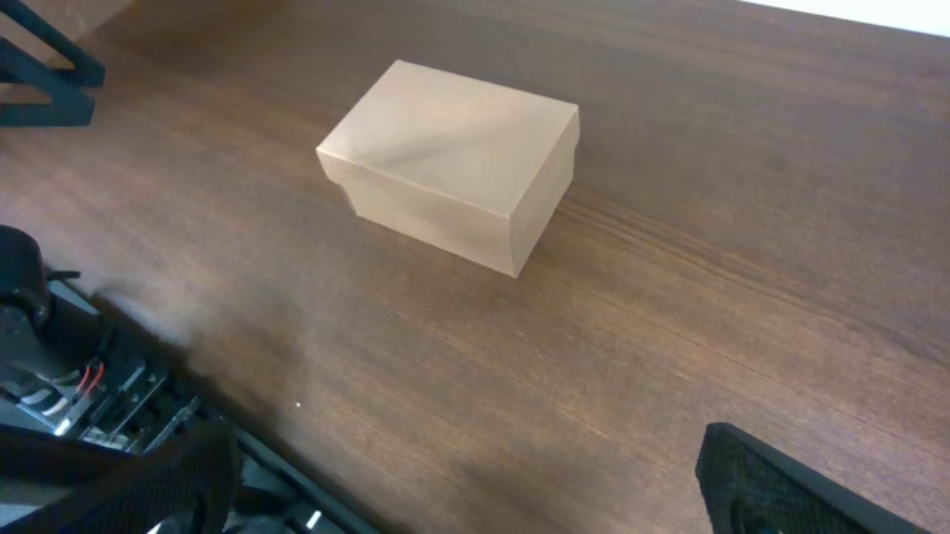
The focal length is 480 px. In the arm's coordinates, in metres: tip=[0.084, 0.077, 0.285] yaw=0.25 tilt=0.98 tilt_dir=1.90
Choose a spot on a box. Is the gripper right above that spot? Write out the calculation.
Box: pixel (447, 155)
Going straight down, the gripper lands at: (521, 526)
Gap right in the image ≈ -0.046 m
Gap up in the image ≈ 0.273 m
Image right, in the arm's axes = (cos(yaw), sin(yaw)) = (cos(0.25), sin(0.25)) = (0.969, 0.247)
Image up, in the arm's axes = (-sin(yaw), cos(yaw)) = (-0.247, 0.969)
Move = gap right × image right + gap up × image up = -0.046 × (0.969, 0.247) + 0.273 × (-0.247, 0.969) = (-0.112, 0.253) m
Target = tip + move = (0.084, 0.077) + (-0.112, 0.253) = (-0.028, 0.330) m
Length of the move = √((-0.112)² + 0.253²) = 0.277 m
Lined up (within 0.02 m)? 0.277 ≥ 0.02, so no
